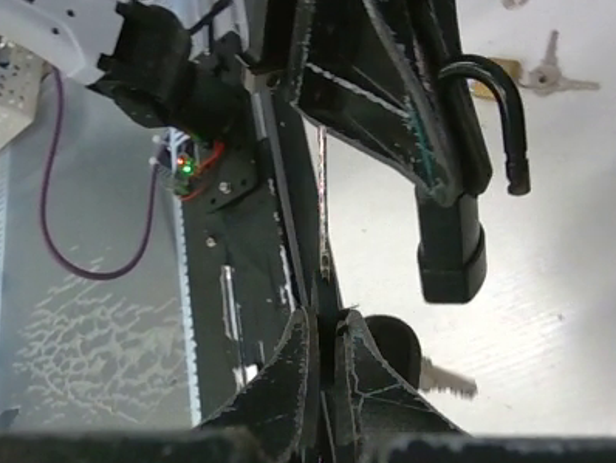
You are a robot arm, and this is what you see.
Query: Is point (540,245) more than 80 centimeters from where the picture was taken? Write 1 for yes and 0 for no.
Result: 0
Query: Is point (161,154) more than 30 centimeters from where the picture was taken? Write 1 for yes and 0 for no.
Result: 1
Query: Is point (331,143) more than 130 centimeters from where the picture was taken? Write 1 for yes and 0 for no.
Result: 0
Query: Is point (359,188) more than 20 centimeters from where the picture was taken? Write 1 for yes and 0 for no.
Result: 1
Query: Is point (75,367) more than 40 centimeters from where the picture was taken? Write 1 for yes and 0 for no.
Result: 1
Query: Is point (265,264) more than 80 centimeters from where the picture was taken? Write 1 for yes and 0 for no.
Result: 0
